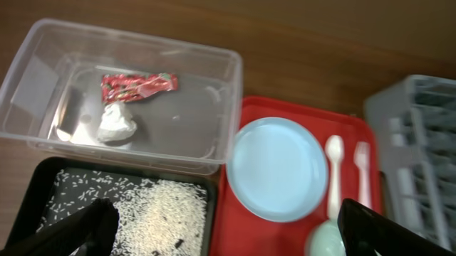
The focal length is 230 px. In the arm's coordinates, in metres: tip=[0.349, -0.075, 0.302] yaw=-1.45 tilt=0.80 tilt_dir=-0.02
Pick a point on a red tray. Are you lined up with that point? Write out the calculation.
Red tray: at (249, 235)
Going straight down, the gripper lands at: (200, 208)
Offset right in the image ≈ 0.083 m
Offset up in the image ≈ -0.042 m
Image right, in the arm's axes = (cos(yaw), sin(yaw)) = (cos(-1.45), sin(-1.45)) = (0.121, -0.993)
Image up, in the arm's axes = (-sin(yaw), cos(yaw)) = (0.993, 0.121)
Move = offset right × image right + offset up × image up = 0.083 × (0.121, -0.993) + (-0.042) × (0.993, 0.121) = (-0.032, -0.088) m
Target = tip + move = (0.349, -0.075) + (-0.032, -0.088) = (0.317, -0.163) m
Distance to move = √((-0.032)² + (-0.088)²) = 0.094 m
Lined up (within 0.02 m)? 0.094 ≥ 0.02, so no
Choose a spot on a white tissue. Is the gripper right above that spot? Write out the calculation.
White tissue: at (117, 126)
Going straight down, the gripper lands at: (200, 208)
Offset right in the image ≈ -0.135 m
Offset up in the image ≈ 0.118 m
Image right, in the arm's axes = (cos(yaw), sin(yaw)) = (cos(-1.45), sin(-1.45)) = (0.121, -0.993)
Image up, in the arm's axes = (-sin(yaw), cos(yaw)) = (0.993, 0.121)
Move = offset right × image right + offset up × image up = -0.135 × (0.121, -0.993) + 0.118 × (0.993, 0.121) = (0.101, 0.148) m
Target = tip + move = (0.349, -0.075) + (0.101, 0.148) = (0.450, 0.073) m
Distance to move = √(0.101² + 0.148²) = 0.179 m
Lined up (within 0.02 m)? 0.179 ≥ 0.02, so no
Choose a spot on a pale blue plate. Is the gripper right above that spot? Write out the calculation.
Pale blue plate: at (276, 167)
Going straight down, the gripper lands at: (200, 208)
Offset right in the image ≈ 0.134 m
Offset up in the image ≈ 0.073 m
Image right, in the arm's axes = (cos(yaw), sin(yaw)) = (cos(-1.45), sin(-1.45)) = (0.121, -0.993)
Image up, in the arm's axes = (-sin(yaw), cos(yaw)) = (0.993, 0.121)
Move = offset right × image right + offset up × image up = 0.134 × (0.121, -0.993) + 0.073 × (0.993, 0.121) = (0.089, -0.124) m
Target = tip + move = (0.349, -0.075) + (0.089, -0.124) = (0.438, -0.199) m
Distance to move = √(0.089² + (-0.124)²) = 0.153 m
Lined up (within 0.02 m)? 0.153 ≥ 0.02, so no
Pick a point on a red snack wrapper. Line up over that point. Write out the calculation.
Red snack wrapper: at (125, 88)
Going straight down, the gripper lands at: (200, 208)
Offset right in the image ≈ -0.146 m
Offset up in the image ≈ 0.204 m
Image right, in the arm's axes = (cos(yaw), sin(yaw)) = (cos(-1.45), sin(-1.45)) = (0.121, -0.993)
Image up, in the arm's axes = (-sin(yaw), cos(yaw)) = (0.993, 0.121)
Move = offset right × image right + offset up × image up = -0.146 × (0.121, -0.993) + 0.204 × (0.993, 0.121) = (0.185, 0.170) m
Target = tip + move = (0.349, -0.075) + (0.185, 0.170) = (0.534, 0.095) m
Distance to move = √(0.185² + 0.170²) = 0.251 m
Lined up already (within 0.02 m)? 0.251 ≥ 0.02, so no
